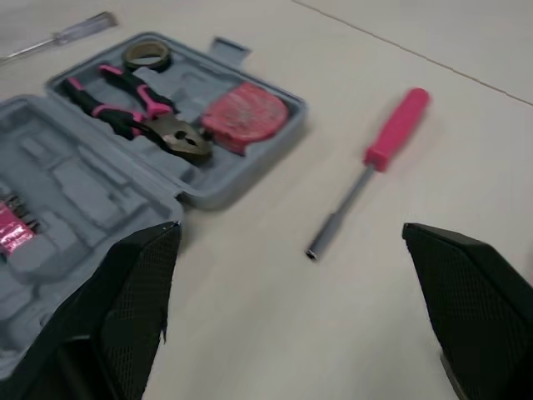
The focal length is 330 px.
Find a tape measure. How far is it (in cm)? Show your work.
Position in the image: (246, 116)
Opposite edges: (213, 138), (277, 97)
Size in pixels = sqrt((277 - 213)^2 + (138 - 97)^2) = 76 px
True size ≈ 5.9 cm
Distance from the camera = focal length * true size / size in pixels = 330 * 5.9 / 76 = 25.6 cm
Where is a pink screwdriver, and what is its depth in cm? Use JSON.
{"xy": [396, 131], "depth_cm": 23.5}
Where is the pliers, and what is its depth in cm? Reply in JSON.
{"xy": [175, 135], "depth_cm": 23.7}
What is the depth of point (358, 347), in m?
0.163
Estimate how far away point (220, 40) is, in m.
0.303
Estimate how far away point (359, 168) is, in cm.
23.3
